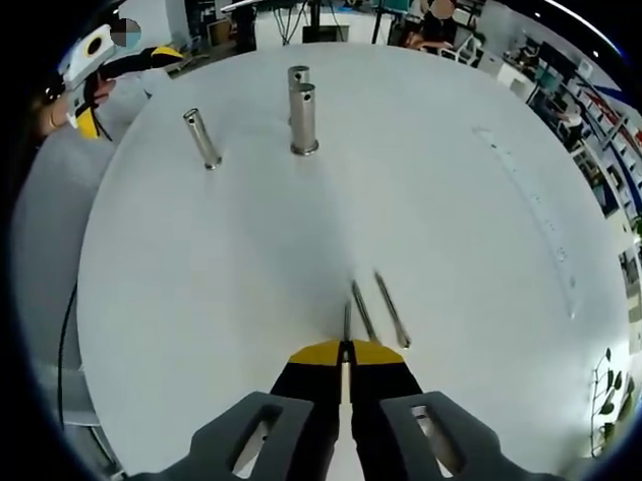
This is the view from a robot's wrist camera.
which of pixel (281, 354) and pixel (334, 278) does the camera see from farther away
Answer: Pixel (334, 278).
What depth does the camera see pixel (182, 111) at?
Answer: Close to 242 millimeters.
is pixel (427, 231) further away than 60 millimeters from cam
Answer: yep
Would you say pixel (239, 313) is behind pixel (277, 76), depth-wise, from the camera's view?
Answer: nope
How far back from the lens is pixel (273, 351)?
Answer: Approximately 118 millimeters.
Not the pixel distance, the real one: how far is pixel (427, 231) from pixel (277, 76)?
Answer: I'd say 325 millimeters.
